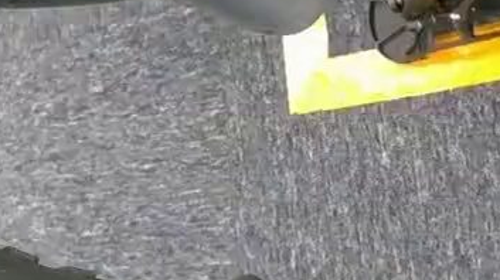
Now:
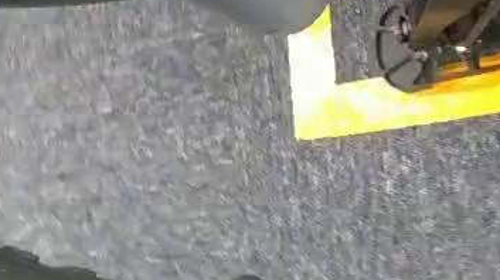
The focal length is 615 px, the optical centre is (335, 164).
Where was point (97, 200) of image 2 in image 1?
[90, 179]
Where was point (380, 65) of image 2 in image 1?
[373, 37]
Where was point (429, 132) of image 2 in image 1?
[424, 102]
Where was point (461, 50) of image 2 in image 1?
[455, 18]
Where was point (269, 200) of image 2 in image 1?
[264, 174]
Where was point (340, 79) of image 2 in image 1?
[333, 53]
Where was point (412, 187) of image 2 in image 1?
[408, 158]
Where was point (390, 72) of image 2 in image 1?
[383, 44]
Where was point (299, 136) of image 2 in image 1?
[293, 110]
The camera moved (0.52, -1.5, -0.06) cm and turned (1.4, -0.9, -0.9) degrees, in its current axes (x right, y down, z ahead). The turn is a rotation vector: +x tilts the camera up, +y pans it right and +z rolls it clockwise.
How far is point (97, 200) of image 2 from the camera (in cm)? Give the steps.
In image 1: (90, 179)
Lens distortion: small
Corrected for the turn = (90, 179) rotated by (-1.4, 0.9, 0.9) degrees = (101, 190)
Disparity in y = 190 − 200 = -10 px
Pixels from centre = 190 − 164 = 26 px
Depth = (focal length × move down − pixels from centre × move ahead) / disparity = (615 × (-1.5) − 26 × (-0.06)) / (-10) = (-922.5 − (-1.56)) / (-10) = -920.94 / (-10) = 92.1 cm
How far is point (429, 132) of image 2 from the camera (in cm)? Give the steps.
In image 1: (424, 102)
Lens distortion: small
Corrected for the turn = (424, 102) rotated by (-1.4, 0.9, 0.9) degrees = (435, 118)
Disparity in y = 118 − 132 = -14 px
Pixels from centre = 118 − 164 = -46 px
Depth = (focal length × move down − pixels from centre × move ahead) / disparity = (615 × (-1.5) − (-46) × (-0.06)) / (-14) = (-922.5 − 2.76) / (-14) = -925.26 / (-14) = 66.1 cm
